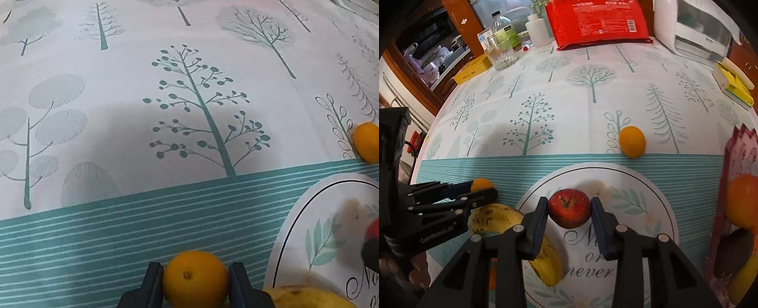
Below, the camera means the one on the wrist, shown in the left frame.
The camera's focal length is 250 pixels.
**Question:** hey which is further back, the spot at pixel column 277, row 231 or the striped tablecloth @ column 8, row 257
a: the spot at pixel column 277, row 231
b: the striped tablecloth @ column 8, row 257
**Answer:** a

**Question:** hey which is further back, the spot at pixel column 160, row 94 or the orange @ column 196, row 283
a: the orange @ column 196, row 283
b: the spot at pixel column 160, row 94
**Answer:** b

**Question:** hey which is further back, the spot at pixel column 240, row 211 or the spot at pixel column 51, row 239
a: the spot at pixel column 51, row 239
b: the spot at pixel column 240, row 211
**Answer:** b

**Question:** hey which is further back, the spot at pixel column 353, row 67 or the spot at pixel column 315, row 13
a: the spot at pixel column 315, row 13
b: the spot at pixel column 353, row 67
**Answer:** a

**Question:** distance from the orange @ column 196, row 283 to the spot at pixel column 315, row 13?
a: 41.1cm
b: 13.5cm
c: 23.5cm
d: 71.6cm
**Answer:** a

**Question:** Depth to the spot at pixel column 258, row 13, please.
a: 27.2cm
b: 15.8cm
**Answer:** a

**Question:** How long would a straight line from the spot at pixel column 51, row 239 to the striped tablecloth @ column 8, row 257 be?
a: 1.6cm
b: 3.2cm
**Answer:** b

